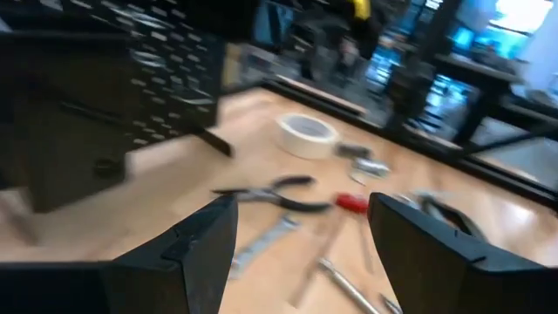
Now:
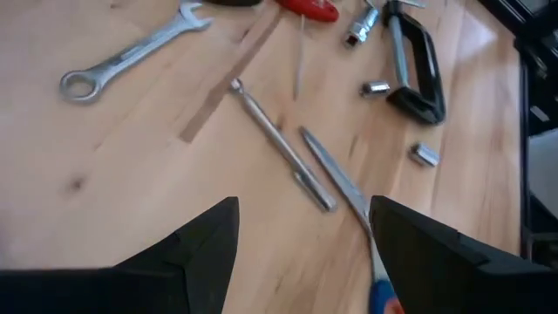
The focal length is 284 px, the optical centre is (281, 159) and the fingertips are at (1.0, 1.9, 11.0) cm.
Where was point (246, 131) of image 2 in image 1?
[337, 298]
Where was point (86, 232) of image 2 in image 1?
out of view
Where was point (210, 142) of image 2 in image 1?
[312, 308]
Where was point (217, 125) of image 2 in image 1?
[316, 295]
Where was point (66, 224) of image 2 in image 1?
out of view
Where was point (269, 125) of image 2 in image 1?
[354, 290]
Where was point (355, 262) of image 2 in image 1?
out of view
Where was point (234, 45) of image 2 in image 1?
[317, 236]
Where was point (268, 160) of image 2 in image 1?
out of view
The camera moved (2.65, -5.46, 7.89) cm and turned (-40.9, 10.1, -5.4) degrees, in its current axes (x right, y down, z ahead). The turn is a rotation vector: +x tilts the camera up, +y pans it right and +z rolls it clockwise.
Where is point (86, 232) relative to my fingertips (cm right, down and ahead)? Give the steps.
Match in image 1: out of view, so can't triangulate
Depth by eye: about 15.8 cm
Right of the camera: about -11.0 cm
Down from the camera: about 4.1 cm
Offset = (right, down, depth) - fingertips = (-11.0, 4.1, 15.8) - (1.0, 1.9, 11.0) = (-12.0, 2.2, 4.8) cm
Between the fingers? no
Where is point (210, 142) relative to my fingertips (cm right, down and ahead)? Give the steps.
Match in image 1: (312, 308)
Lens distortion: small
Without the rotation = (312, 308) rotated by (40.9, -10.1, 5.4) degrees = (256, 92)
Parallax in y = 92 - 142 = -50 px
Pixels from centre = 92 - 159 = -67 px
Depth = (focal length * move down - pixels from centre * move ahead) / parallax = (284 * (-5.46) - (-67) * 7.89) / (-50) = (-1550.64 - (-528.63)) / (-50) = -1022.01 / (-50) = 20.4 cm
Right of the camera = (x - centre x) * depth / focal length = (210 - 281) * 20.4 / 284 = -5.1 cm
Down from the camera = (y - centre y) * depth / focal length = (142 - 159) * 20.4 / 284 = -1.2 cm
Offset = (right, down, depth) - fingertips = (-5.1, -1.2, 20.4) - (1.0, 1.9, 11.0) = (-6.1, -3.1, 9.4) cm
Between the fingers? no
